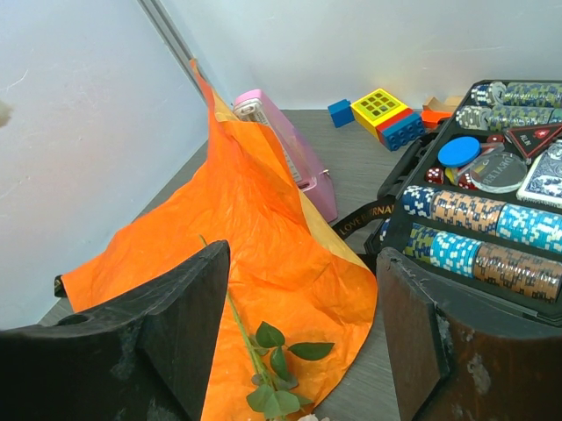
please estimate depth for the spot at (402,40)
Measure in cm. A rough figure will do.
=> 58
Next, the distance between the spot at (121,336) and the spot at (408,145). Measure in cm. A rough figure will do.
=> 58
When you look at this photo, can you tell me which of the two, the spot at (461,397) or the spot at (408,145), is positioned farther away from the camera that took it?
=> spot at (408,145)
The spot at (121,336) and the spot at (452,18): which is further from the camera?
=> spot at (452,18)
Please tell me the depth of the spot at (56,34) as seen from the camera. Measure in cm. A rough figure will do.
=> 71
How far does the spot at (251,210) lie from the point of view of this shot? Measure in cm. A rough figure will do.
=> 59
